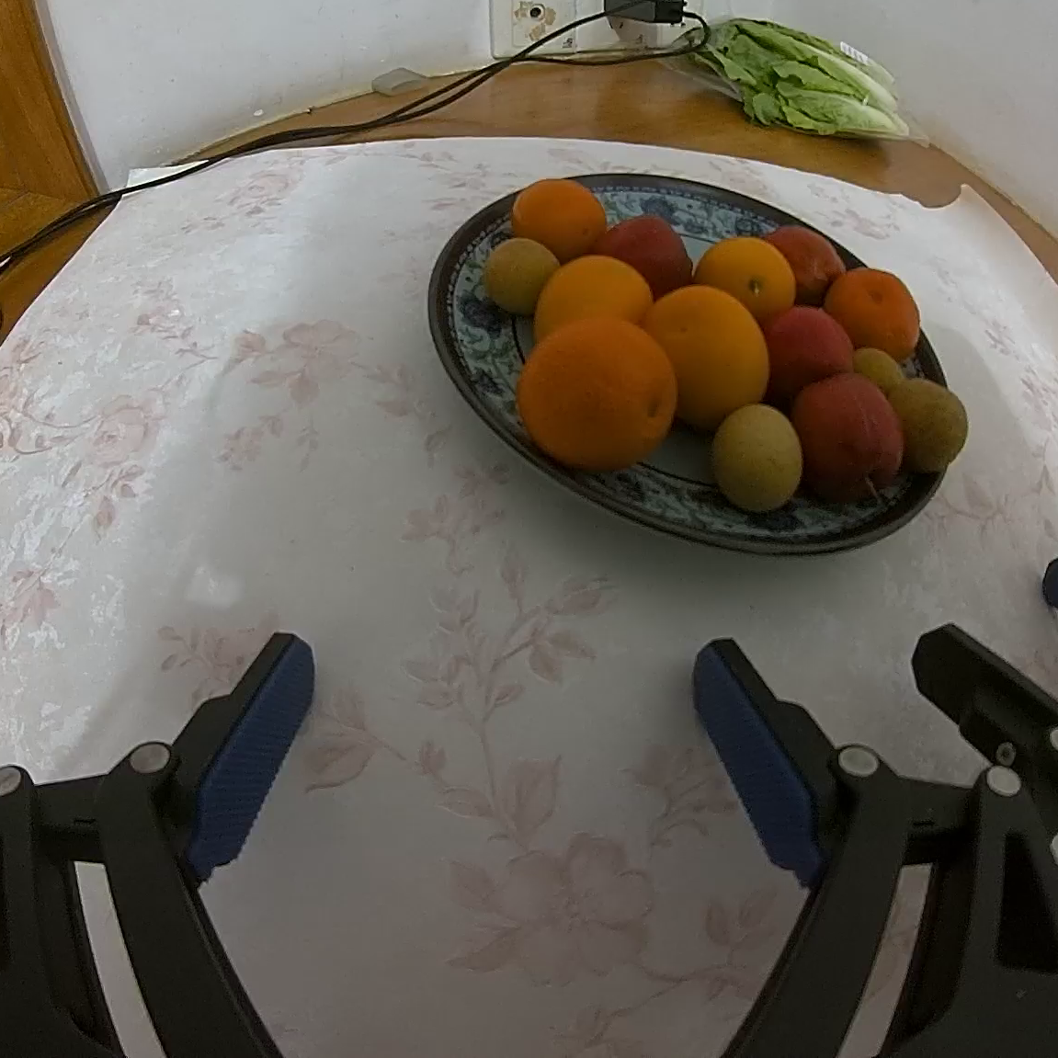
Question: I need the width of the small fruit at [597, 392].
Answer: 35 millimeters

Question: What's the distance from my viewpoint to the small fruit at [597, 392]?
Answer: 111 millimeters

Question: What distance separates the blue-patterned plate at [669, 491] from the camera?
Answer: 135 millimeters

